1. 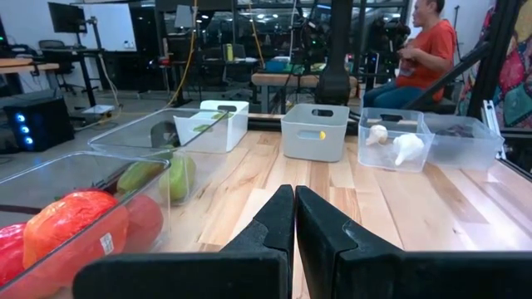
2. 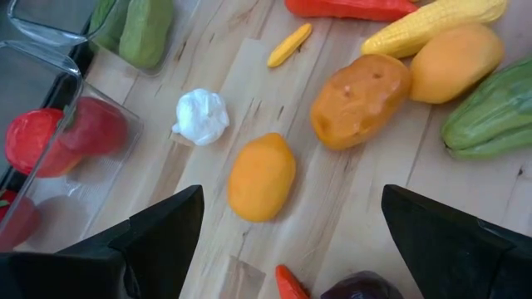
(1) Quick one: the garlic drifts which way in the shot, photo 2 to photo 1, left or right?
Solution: right
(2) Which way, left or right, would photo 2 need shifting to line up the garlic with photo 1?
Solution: right
